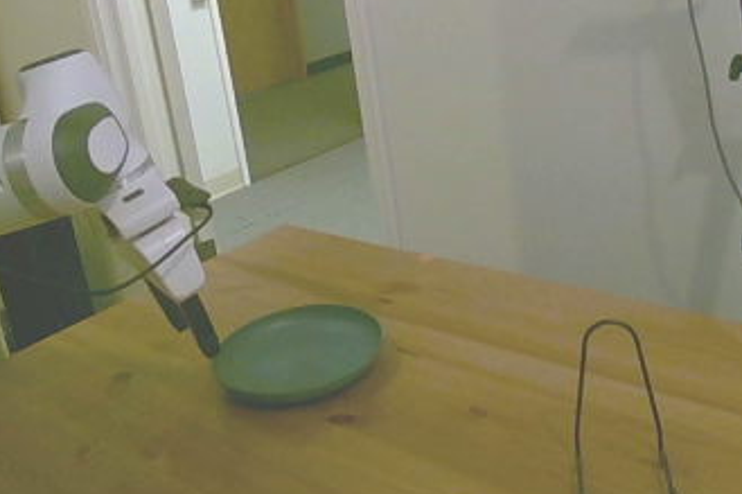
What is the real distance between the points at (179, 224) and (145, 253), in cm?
4.2
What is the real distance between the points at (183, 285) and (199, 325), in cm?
8.6
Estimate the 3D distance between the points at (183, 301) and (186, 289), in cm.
4.9
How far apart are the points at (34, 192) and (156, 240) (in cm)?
12.9
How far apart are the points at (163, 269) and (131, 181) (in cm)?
9.6
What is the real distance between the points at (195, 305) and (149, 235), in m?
0.11
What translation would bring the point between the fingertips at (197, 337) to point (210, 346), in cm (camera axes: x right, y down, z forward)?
2.5, 0.0, -4.1
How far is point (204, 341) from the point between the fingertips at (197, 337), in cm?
5.3
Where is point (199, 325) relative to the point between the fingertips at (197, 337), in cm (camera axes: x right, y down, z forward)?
1.7, -2.6, -5.8
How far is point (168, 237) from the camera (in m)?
0.85
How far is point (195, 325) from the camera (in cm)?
92.3
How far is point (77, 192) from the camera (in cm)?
76.9
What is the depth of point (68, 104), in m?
0.80
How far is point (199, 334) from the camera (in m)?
0.93
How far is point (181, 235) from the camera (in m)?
0.86
